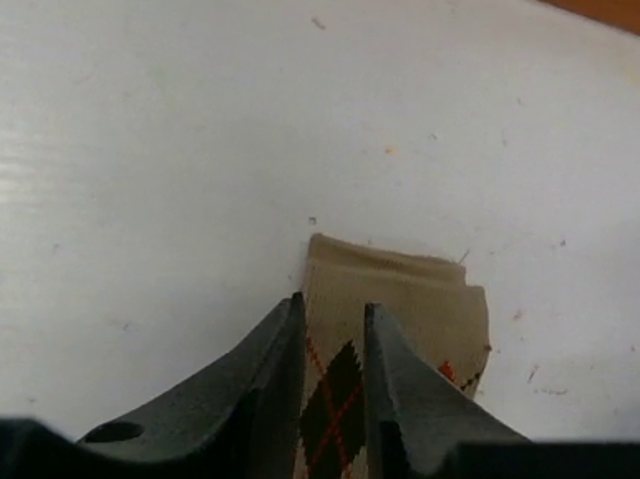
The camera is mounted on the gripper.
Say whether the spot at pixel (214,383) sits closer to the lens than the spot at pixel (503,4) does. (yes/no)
Yes
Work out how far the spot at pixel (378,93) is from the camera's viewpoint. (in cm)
About 26 cm
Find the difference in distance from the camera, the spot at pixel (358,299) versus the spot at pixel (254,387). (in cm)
About 13 cm
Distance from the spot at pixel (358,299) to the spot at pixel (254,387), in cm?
About 13 cm
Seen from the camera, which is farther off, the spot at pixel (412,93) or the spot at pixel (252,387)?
The spot at pixel (412,93)
